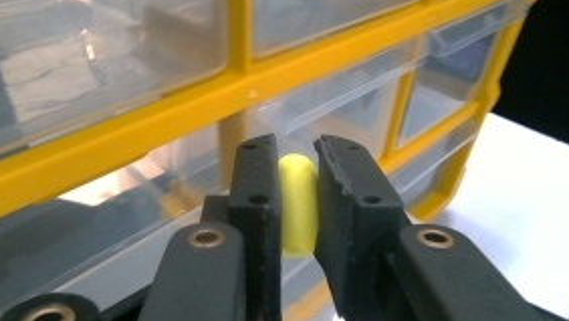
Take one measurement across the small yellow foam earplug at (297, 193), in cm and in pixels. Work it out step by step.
Physical size ≈ 2.6 cm
Opposite edges: (296, 154), (301, 254)
Apparent size = √((301 − 296)² + (254 − 154)²) = 100 px
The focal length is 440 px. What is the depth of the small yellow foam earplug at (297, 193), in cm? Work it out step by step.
Distance from the camera = focal length × physical size ÷ apparent size = 440 × 2.6 ÷ 100 = 11.4 cm
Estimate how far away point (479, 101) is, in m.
0.343
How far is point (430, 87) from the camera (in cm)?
27.9
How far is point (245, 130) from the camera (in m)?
0.169
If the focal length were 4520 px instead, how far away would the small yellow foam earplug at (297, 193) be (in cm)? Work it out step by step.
Distance from the camera = focal length × physical size ÷ apparent size = 4520 × 2.6 ÷ 100 = 117.5 cm
